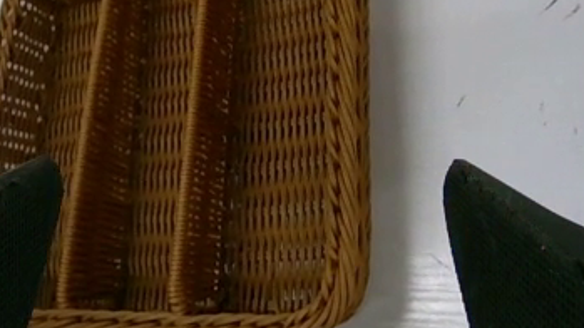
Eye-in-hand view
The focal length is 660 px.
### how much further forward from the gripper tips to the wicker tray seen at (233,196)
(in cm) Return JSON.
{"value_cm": 14.4}

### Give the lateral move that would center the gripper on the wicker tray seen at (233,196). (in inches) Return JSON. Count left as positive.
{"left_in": 0.9}

